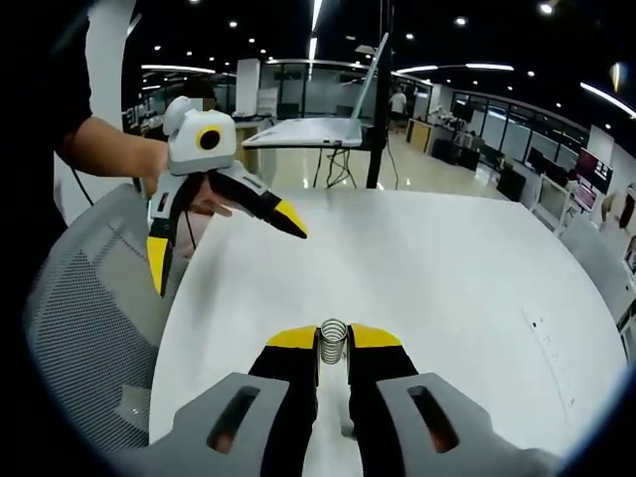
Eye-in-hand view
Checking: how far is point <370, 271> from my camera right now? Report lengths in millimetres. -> 315 millimeters
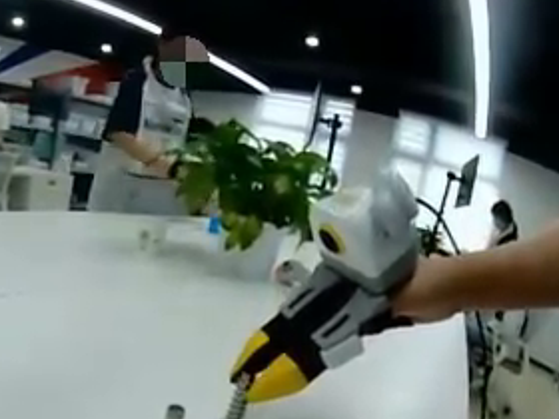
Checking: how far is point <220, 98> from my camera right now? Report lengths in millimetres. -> 6176 millimeters
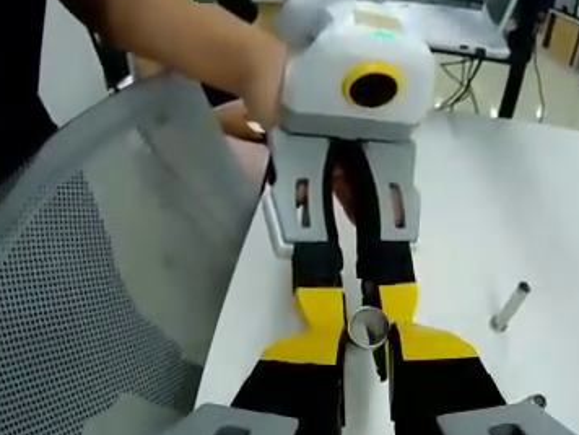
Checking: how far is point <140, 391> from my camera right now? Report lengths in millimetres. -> 220 millimeters
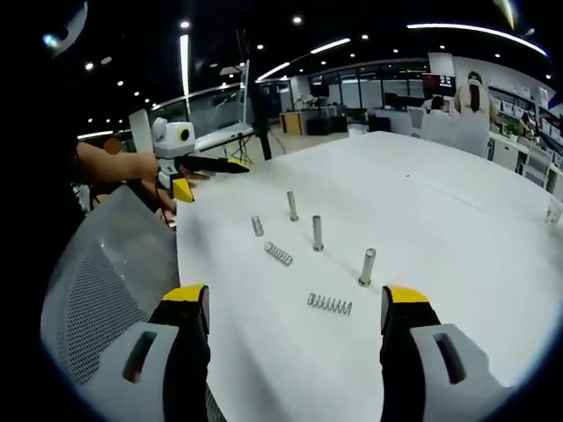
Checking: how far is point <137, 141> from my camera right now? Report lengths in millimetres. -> 3809 millimeters
